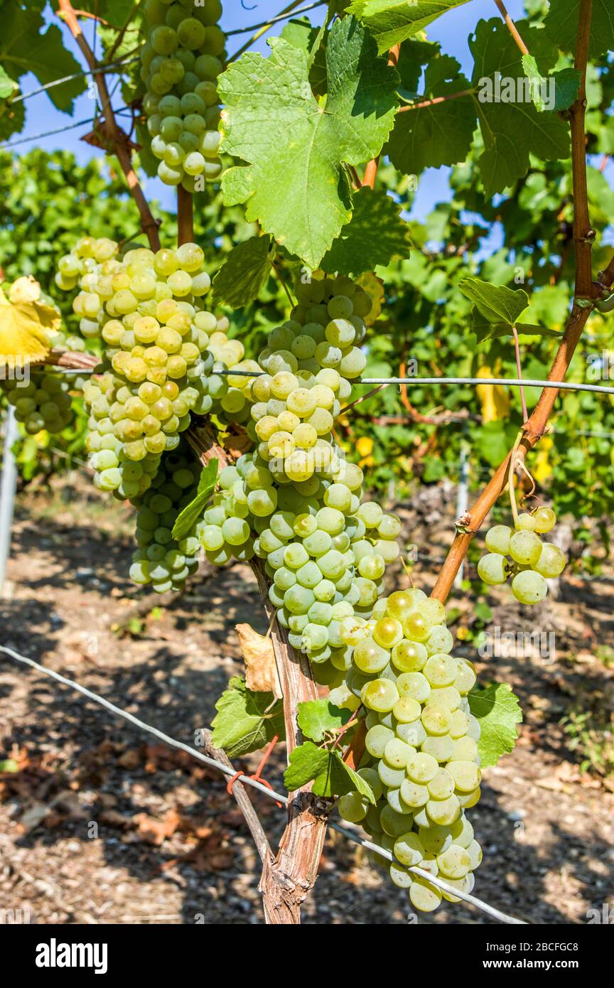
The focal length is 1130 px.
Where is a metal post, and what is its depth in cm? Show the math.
Position in the image: (462, 497)
Edges: (458, 588), (464, 442)
Span in the image = sqrt((464 - 458)^2 + (588 - 442)^2) = 146 px
True span: about 31.2 cm
Depth = focal length * true span / span in the image = 1130 * 31.2 / 146 = 241.5 cm
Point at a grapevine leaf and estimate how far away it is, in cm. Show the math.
Position in the image: (305, 136)
Edges: (273, 236), (342, 19)
Span in the image = sqrt((342 - 273)^2 + (236 - 19)^2) = 228 px
True span: about 10.4 cm
Depth = focal length * true span / span in the image = 1130 * 10.4 / 228 = 51.5 cm
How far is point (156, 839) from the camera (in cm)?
138.2
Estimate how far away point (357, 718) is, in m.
0.533
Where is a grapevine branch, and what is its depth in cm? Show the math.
Position in the image: (301, 806)
Edges: (207, 423), (297, 921)
Span in the image = sqrt((297 - 207)^2 + (921 - 423)^2) = 506 px
True span: about 24.2 cm
Depth = focal length * true span / span in the image = 1130 * 24.2 / 506 = 54.0 cm
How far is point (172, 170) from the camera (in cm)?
61.5
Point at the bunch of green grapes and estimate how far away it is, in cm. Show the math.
Position in the image: (307, 479)
Edges: (304, 286), (319, 681)
Span in the image = sqrt((319 - 304)^2 + (681 - 286)^2) = 395 px
True span: about 19.0 cm
Depth = focal length * true span / span in the image = 1130 * 19.0 / 395 = 54.4 cm
